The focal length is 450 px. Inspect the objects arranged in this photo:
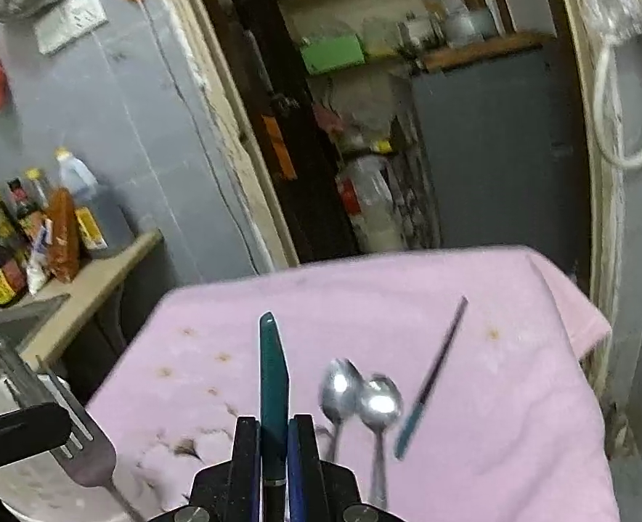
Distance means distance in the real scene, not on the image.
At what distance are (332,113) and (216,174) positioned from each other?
111.0 cm

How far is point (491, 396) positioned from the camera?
308 mm

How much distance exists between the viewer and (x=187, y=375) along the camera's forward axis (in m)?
0.425

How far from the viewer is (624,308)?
2.728 ft

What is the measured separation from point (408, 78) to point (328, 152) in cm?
61.5

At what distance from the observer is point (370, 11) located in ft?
5.845

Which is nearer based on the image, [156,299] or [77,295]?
[77,295]

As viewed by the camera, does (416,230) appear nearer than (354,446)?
No

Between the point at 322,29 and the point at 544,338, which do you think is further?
the point at 322,29

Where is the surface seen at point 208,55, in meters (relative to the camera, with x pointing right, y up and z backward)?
(-0.193, 0.383, -0.740)

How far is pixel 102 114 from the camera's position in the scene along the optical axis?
2.599 ft

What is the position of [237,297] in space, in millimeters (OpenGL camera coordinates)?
(-100, -43, -524)

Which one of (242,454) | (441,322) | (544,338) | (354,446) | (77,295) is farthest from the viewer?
(77,295)

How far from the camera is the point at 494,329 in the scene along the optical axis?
0.374 metres

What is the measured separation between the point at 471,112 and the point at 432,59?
182mm

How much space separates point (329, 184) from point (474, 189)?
62.3 cm

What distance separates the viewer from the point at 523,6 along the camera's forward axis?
1242 mm

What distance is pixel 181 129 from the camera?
80.1 cm

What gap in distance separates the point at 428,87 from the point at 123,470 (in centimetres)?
103.4

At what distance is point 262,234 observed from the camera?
2.942 ft

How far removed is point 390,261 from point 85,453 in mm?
404

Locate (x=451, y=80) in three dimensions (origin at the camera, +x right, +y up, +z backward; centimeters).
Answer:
(32.9, 45.0, -101.2)

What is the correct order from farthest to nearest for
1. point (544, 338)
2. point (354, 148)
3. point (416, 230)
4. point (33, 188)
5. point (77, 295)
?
point (354, 148)
point (416, 230)
point (33, 188)
point (77, 295)
point (544, 338)
